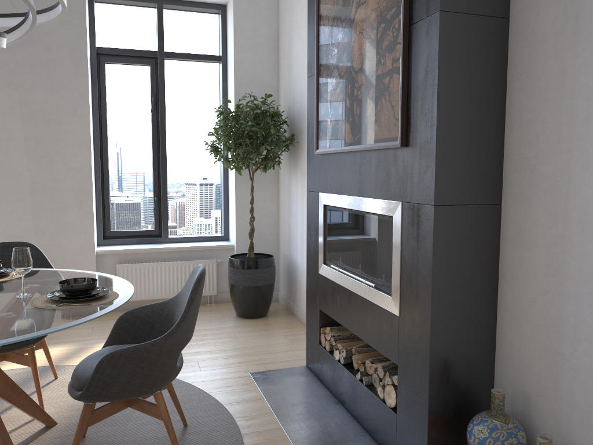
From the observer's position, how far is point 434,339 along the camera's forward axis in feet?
6.77

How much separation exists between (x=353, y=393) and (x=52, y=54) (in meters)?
3.76

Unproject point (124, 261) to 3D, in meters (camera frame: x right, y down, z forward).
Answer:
(-1.65, 0.37, 4.93)

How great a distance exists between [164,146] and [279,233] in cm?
144

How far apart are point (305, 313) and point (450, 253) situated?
2580mm

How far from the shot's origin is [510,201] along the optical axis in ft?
6.74

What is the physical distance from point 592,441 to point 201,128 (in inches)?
176

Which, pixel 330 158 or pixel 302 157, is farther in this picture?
pixel 302 157

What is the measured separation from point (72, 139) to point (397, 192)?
133 inches

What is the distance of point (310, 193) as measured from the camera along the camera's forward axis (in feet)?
11.0

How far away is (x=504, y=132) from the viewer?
81.6 inches

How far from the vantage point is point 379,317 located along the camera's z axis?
2.47 metres

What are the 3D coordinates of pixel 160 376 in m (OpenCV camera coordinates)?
(-0.57, 0.65, 2.17)

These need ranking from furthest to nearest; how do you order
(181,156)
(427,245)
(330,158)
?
1. (181,156)
2. (330,158)
3. (427,245)

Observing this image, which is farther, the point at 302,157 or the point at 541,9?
the point at 302,157

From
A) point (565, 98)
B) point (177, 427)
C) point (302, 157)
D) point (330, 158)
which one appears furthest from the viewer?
point (302, 157)

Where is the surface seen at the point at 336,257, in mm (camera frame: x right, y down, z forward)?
(234, 204, 2986)

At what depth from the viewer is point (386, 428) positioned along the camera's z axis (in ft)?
7.99

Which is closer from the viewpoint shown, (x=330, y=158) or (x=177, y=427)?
(x=177, y=427)

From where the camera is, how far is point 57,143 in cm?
451

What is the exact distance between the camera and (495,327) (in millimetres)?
2153

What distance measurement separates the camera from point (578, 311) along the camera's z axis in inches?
69.1

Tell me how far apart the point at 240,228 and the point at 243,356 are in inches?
65.5
